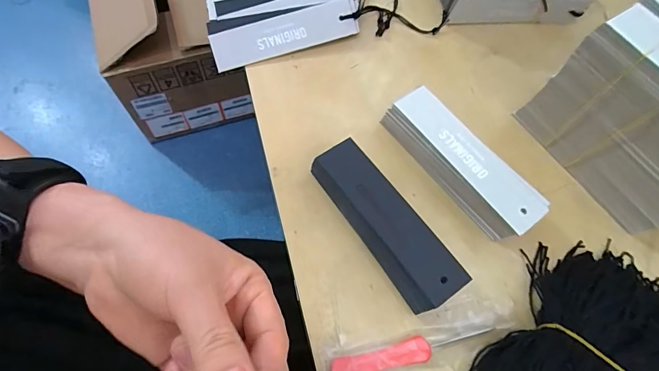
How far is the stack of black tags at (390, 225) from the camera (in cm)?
26.8
